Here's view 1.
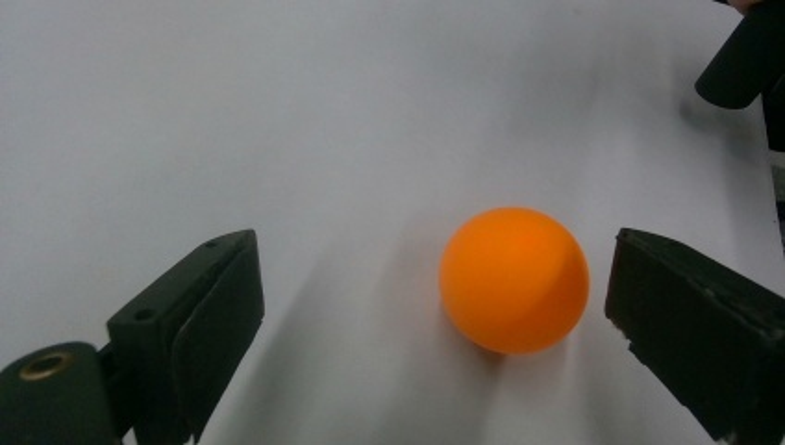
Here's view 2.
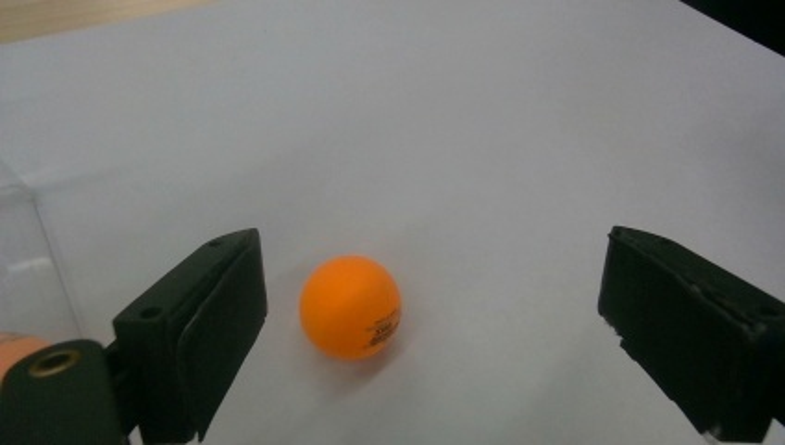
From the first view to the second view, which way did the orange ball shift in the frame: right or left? Left
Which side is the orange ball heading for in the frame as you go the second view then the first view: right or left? Right
